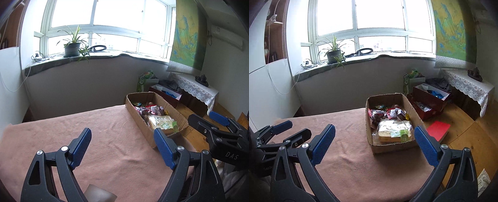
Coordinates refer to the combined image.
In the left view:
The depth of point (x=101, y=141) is 27.9 cm.
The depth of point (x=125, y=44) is 144.0 cm.
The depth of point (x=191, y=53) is 112.1 cm.
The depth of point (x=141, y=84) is 94.8 cm.
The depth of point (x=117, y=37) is 130.0 cm.
